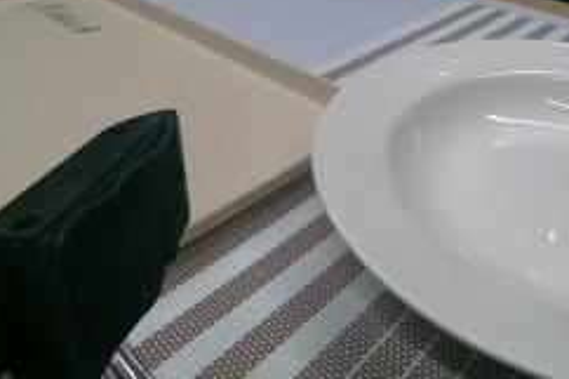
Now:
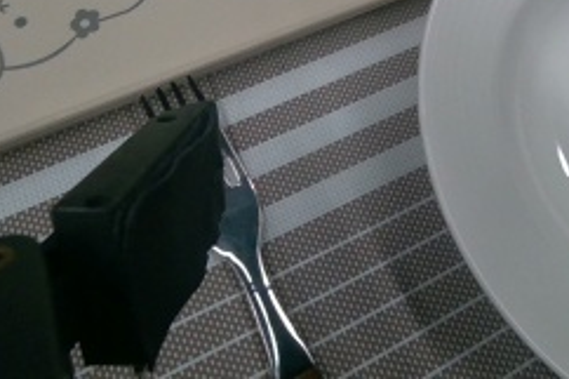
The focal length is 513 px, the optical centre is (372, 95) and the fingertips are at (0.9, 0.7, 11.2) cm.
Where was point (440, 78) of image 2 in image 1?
[347, 205]
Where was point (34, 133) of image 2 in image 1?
out of view
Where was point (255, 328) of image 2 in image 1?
out of view
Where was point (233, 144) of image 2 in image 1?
[143, 366]
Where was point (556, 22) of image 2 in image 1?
[427, 154]
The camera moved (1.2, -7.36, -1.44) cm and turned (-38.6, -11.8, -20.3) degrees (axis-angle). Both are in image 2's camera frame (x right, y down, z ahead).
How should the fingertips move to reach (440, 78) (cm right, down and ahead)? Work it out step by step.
Same point in image 1: (347, 205)
Lens distortion: small
Corrected for the turn = (347, 205) rotated by (38.6, 11.8, 20.3) degrees = (485, -151)
Disparity in y = -151 - 78 = -229 px
Pixels from centre = -151 - 95 = -246 px
Depth = (focal length * move down - pixels from centre * move ahead) / disparity = (513 * (-7.36) - (-246) * (-1.44)) / (-229) = (-3775.68 - 354.24) / (-229) = -4129.92 / (-229) = 18.0 cm
Right of the camera = (x - centre x) * depth / focal length = (440 - 372) * 18.0 / 513 = 2.4 cm
Down from the camera = (y - centre y) * depth / focal length = (78 - 95) * 18.0 / 513 = -0.6 cm
From the fingertips = (right, down, depth) - fingertips = (2.4, -0.6, 18.0) - (0.9, 0.7, 11.2) = (1.5, -1.3, 6.8) cm
Would the fingertips close on that exact spot? no
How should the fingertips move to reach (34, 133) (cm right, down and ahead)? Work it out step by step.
Same point in image 1: out of view, so can't triangulate
Depth by eye: about 17.6 cm
Right of the camera = (x - centre x) * depth / focal length = (34 - 372) * 17.6 / 513 = -11.6 cm
Down from the camera = (y - centre y) * depth / focal length = (133 - 95) * 17.6 / 513 = 1.3 cm
From the fingertips = (right, down, depth) - fingertips = (-11.6, 1.3, 17.6) - (0.9, 0.7, 11.2) = (-12.5, 0.6, 6.4) cm
Would the fingertips close on that exact spot? no
